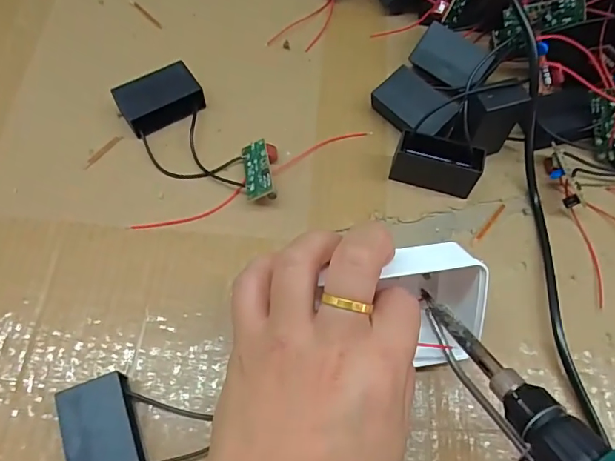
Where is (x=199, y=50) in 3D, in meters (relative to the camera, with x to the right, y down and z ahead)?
(-0.073, -0.122, 0.324)

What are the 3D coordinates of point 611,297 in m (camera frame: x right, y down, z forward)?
(0.165, 0.036, 0.259)

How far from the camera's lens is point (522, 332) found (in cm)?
25.2

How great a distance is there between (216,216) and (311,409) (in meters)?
0.137

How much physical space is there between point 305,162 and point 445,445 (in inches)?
6.73

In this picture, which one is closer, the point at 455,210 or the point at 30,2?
the point at 455,210

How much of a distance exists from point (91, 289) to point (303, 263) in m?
0.131

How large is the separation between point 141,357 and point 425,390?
14.0 centimetres

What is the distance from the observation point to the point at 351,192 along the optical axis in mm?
285

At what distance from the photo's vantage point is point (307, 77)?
1.060ft

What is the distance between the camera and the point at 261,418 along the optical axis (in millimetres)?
174

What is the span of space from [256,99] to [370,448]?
0.222 metres

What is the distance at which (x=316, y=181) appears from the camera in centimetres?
28.7

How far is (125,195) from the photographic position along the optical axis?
0.915 feet

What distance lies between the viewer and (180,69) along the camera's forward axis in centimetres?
29.8

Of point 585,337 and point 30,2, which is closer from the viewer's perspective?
point 585,337

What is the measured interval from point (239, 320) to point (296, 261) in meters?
0.036

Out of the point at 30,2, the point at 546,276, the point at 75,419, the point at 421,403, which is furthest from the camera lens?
the point at 30,2

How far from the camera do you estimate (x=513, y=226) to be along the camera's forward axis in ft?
0.913

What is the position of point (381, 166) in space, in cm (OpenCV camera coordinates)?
(4.6, -3.9, 29.3)

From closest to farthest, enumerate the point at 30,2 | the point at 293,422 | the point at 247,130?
1. the point at 293,422
2. the point at 247,130
3. the point at 30,2

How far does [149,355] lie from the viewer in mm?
236

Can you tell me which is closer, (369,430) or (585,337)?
(369,430)
